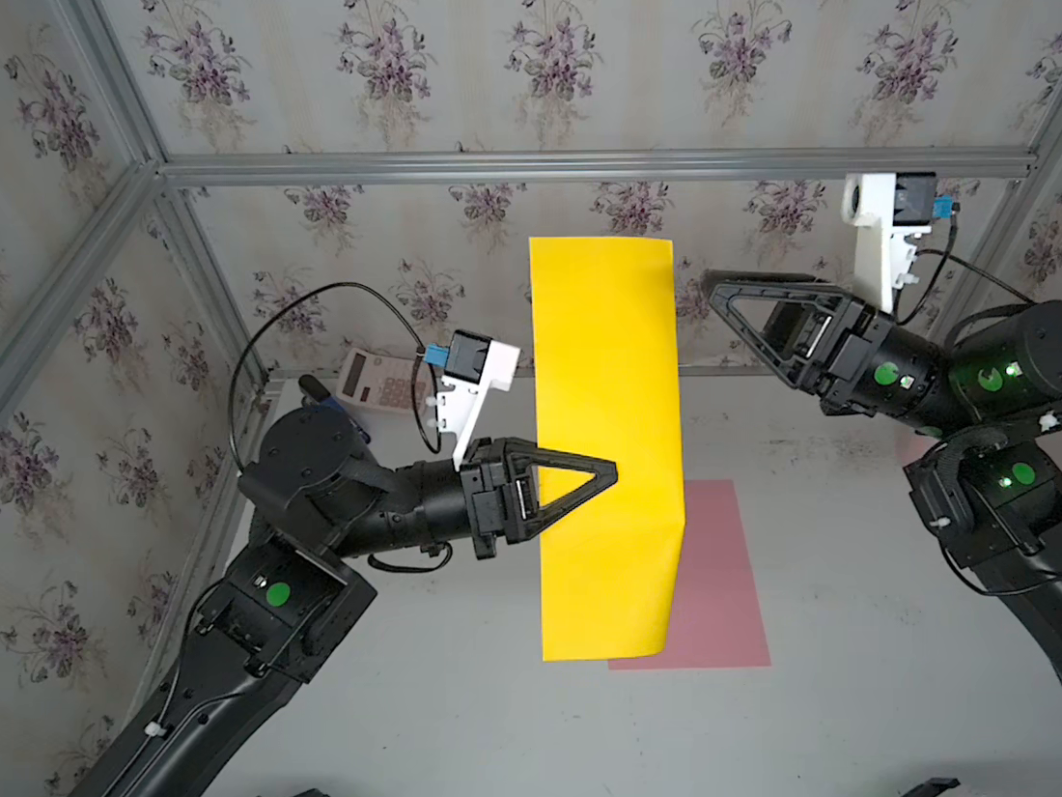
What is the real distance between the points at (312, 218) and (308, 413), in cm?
72.7
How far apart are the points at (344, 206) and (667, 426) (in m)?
0.740
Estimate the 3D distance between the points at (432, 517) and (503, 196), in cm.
69.5
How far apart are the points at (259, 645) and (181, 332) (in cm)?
79.4
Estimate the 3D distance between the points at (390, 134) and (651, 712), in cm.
82.5
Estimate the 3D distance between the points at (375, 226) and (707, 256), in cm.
51.7
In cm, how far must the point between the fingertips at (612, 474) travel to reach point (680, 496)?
5.3
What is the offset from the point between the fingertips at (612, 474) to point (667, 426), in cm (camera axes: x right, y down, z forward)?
4.0, -3.4, 1.1
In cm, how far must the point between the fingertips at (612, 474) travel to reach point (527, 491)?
6.1
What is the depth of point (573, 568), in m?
0.499
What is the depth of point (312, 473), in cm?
40.3
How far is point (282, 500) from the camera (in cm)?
39.4
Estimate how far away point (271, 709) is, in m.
0.444
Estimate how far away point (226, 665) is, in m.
0.423
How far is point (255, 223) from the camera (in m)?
1.039
